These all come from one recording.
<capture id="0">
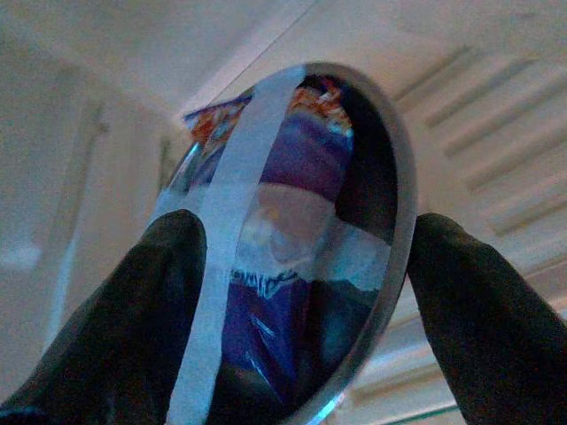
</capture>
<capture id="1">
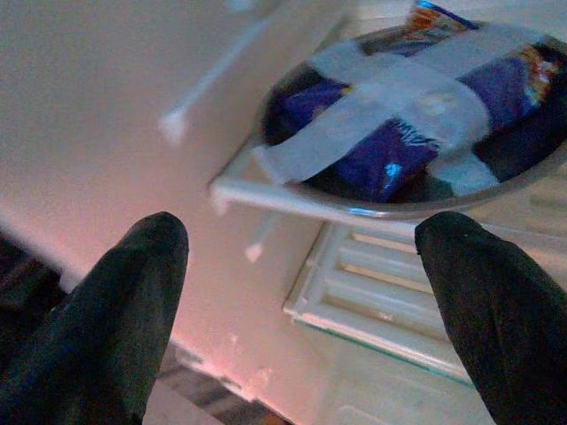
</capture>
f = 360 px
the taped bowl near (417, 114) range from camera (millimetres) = 168
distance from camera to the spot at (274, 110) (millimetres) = 215
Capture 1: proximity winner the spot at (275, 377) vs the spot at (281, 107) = spot at (281, 107)
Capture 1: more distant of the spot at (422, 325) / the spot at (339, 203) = spot at (422, 325)
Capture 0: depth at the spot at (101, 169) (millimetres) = 244
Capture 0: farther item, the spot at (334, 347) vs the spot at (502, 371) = spot at (334, 347)
